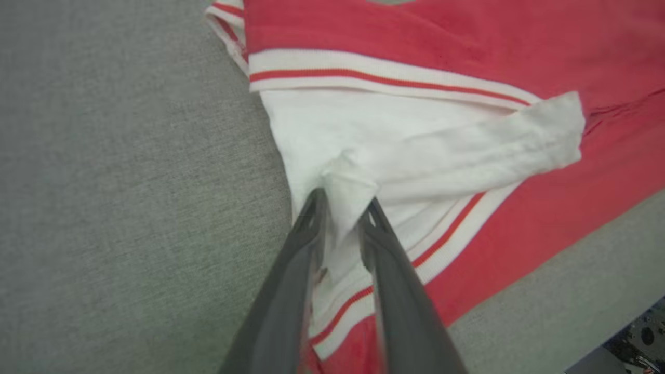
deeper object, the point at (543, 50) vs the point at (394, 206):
the point at (543, 50)
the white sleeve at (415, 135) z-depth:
12.3 centimetres
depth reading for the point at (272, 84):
11.7 centimetres
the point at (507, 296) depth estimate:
13.1 centimetres
